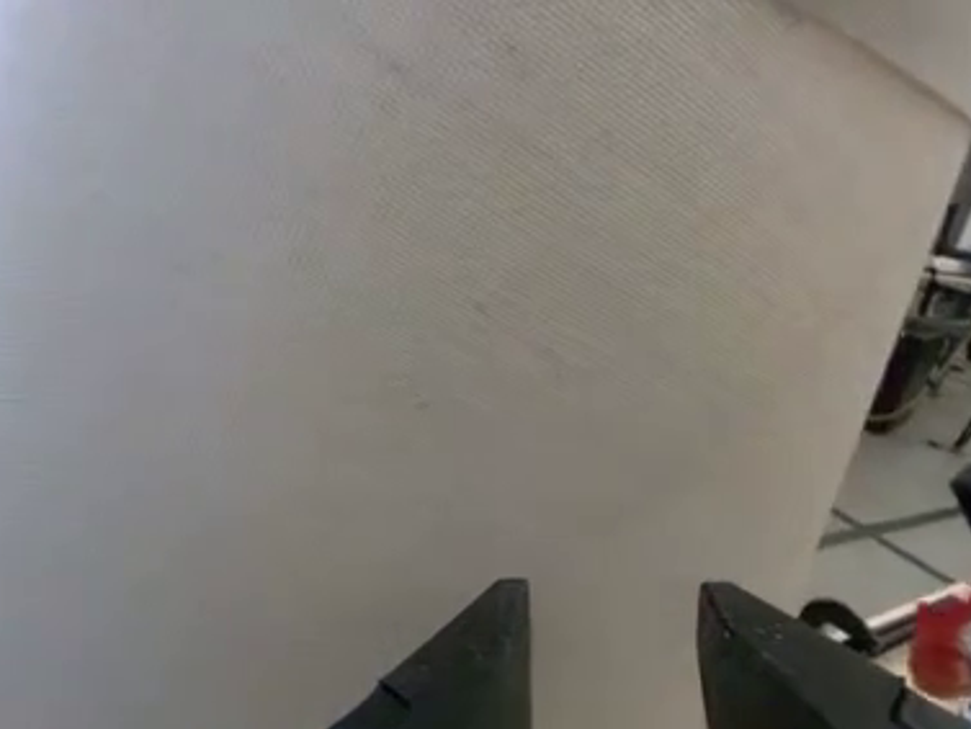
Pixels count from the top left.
[request] Give the two-axis move, ignoring depth, that centers the gripper on the red packet. In centimeters, please. No need to be exact.
[reply] 20 right and 16 down
[request] If the end effector travels 14 centimetres straight along where it's pointed, does it stop short of the red packet?
[reply] Yes.
